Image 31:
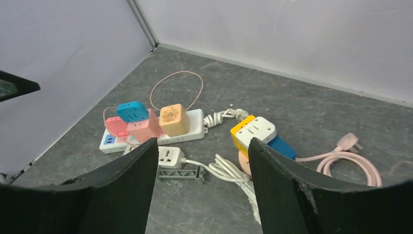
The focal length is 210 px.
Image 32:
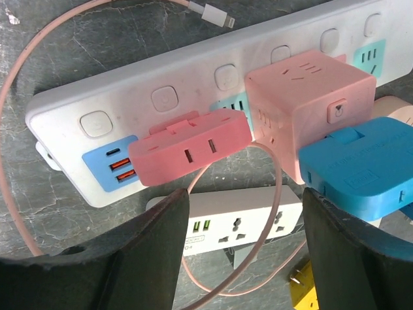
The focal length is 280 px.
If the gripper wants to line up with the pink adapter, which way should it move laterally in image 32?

right

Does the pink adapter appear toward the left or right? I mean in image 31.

left

